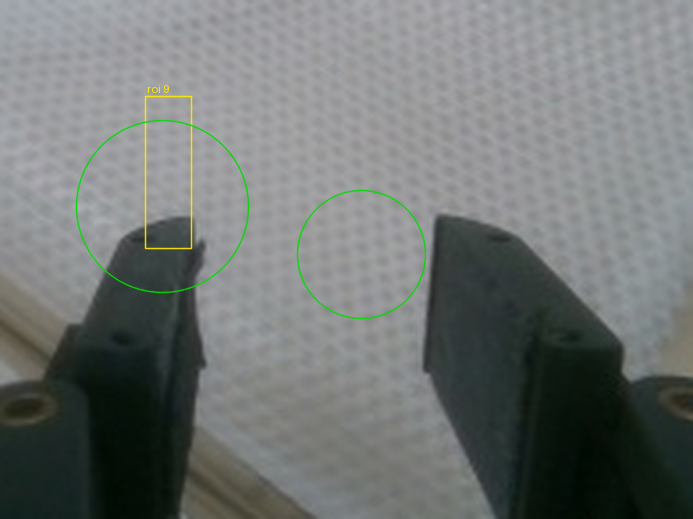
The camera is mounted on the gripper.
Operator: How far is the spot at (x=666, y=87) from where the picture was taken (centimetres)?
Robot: Looks like 18.8 cm.
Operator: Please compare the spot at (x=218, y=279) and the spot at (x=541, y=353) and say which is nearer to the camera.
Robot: Pretty sure it's the spot at (x=541, y=353).
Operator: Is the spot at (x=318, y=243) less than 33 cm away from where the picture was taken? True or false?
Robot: true
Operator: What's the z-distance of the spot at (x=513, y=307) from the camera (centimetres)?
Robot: It's about 8.4 cm away.
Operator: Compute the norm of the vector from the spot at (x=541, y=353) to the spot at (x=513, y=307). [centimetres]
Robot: Looks like 0.8 cm.
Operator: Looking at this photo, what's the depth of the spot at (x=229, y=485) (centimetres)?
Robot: 15.1 cm.
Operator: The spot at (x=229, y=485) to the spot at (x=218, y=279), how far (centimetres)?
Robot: 4.3 cm
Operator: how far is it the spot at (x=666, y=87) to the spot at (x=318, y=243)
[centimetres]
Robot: Estimated: 8.9 cm.
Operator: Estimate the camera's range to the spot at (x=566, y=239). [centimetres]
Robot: Roughly 17.3 cm from the viewpoint.
